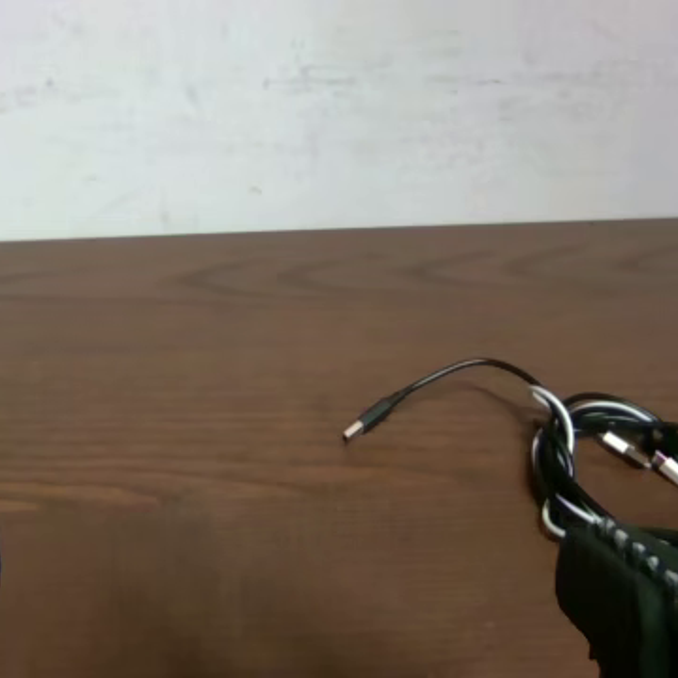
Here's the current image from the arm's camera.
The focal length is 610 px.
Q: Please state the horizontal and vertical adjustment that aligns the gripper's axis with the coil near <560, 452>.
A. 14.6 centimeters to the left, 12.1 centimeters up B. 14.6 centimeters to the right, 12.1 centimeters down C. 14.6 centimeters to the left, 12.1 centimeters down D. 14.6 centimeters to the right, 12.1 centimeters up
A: B. 14.6 centimeters to the right, 12.1 centimeters down
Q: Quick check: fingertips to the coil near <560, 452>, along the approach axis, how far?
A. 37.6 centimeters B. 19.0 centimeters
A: B. 19.0 centimeters
